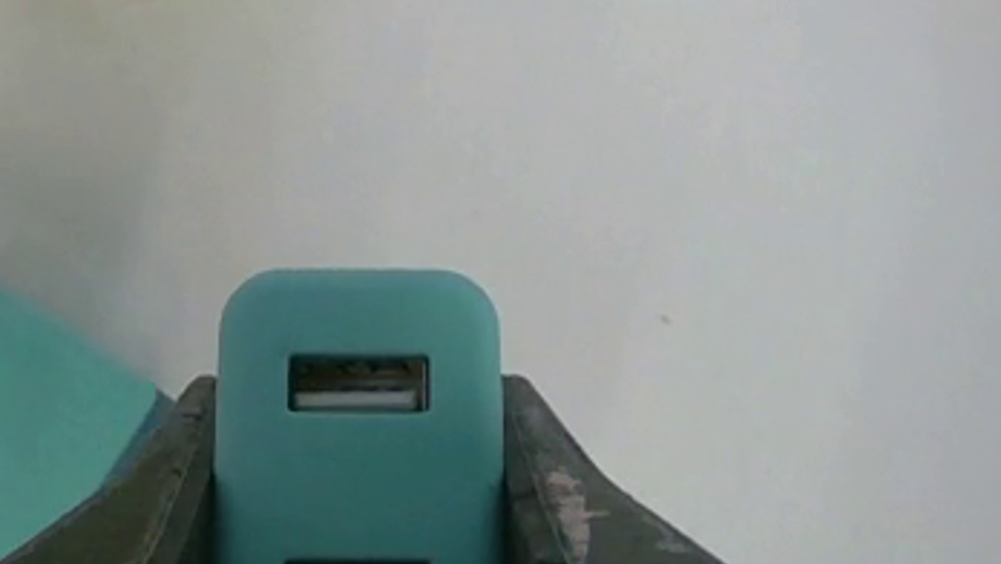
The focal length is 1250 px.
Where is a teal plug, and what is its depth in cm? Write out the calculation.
Pixel: (358, 458)
Edges: (214, 499), (501, 499)
Apparent span = 501 − 214 = 287 px
Actual span ≈ 2.5 cm
Depth = focal length × actual span / apparent span = 1250 × 2.5 / 287 = 10.9 cm
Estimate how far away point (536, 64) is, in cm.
26.7
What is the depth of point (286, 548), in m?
0.106
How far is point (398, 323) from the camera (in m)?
0.111
